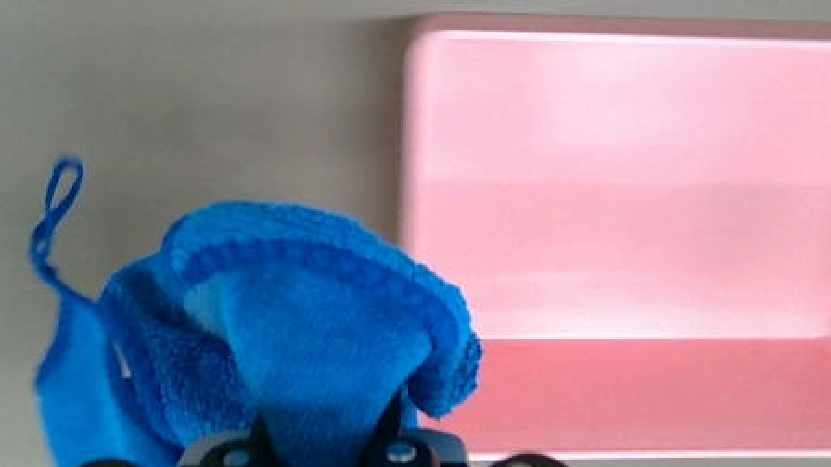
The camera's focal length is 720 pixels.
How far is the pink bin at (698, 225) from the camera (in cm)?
41.9
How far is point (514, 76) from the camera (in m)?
0.423
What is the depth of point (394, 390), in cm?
15.0
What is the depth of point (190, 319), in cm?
17.7
